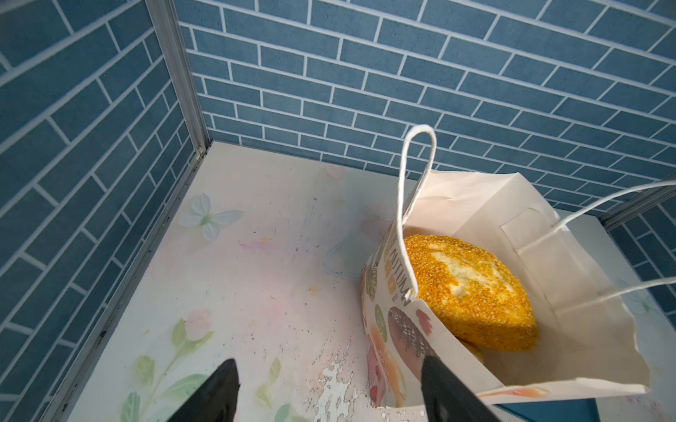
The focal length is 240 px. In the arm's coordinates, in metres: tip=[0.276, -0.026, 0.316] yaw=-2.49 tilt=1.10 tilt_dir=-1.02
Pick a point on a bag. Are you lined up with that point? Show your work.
Bag: pixel (585, 361)
Where the gripper would land, going straight down: (285, 402)
Gap right in the picture ≈ 0.222 m
Gap up in the picture ≈ 0.016 m
Picture right, in the arm's axes = (cos(yaw), sin(yaw)) = (cos(-2.49), sin(-2.49)) = (-0.795, -0.606)
Picture up, in the arm's axes = (-sin(yaw), cos(yaw)) = (0.606, -0.795)
Move = gap right × picture right + gap up × picture up = 0.222 × (-0.795, -0.606) + 0.016 × (0.606, -0.795) = (-0.167, -0.147) m
Goal = tip + move = (0.276, -0.026) + (-0.167, -0.147) = (0.109, -0.173) m
Distance to move = √((-0.167)² + (-0.147)²) = 0.222 m
Lined up (within 0.02 m)? 0.222 ≥ 0.02, so no
